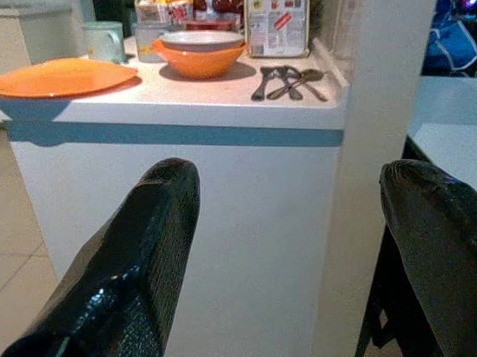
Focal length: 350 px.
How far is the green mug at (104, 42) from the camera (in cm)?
72.9
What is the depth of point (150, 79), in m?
0.655
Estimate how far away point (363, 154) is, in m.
0.543
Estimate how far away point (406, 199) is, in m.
0.088
